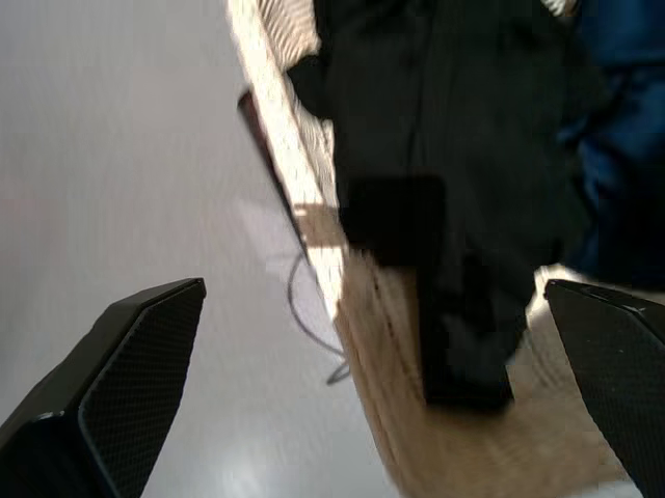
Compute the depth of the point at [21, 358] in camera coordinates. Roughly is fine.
approximately 66 cm

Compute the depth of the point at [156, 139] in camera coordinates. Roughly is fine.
approximately 64 cm

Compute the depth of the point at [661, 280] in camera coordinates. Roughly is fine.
approximately 23 cm

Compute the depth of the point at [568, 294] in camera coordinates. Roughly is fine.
approximately 10 cm

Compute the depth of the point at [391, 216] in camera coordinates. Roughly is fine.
approximately 24 cm

